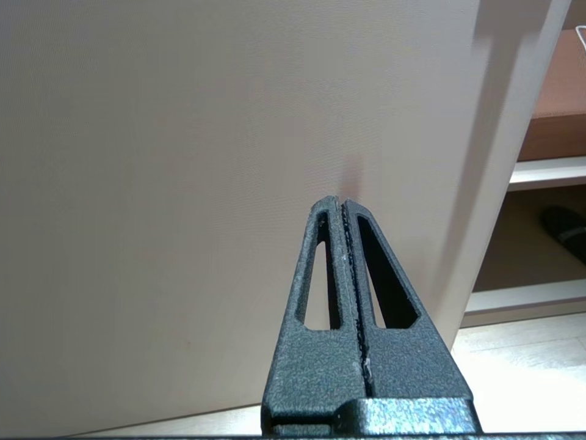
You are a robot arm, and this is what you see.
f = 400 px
the plain cream door at (188,153) z distance from camera (cm): 44
d(the plain cream door at (188,153), the surface at (534,307)) (cm): 86
the surface at (423,233) depth estimate (cm): 57
the surface at (69,161) camera range (cm): 43
the surface at (395,57) depth (cm): 41
depth of the surface at (534,307) (cm): 90
sensor-to-surface at (213,120) distance (cm): 42
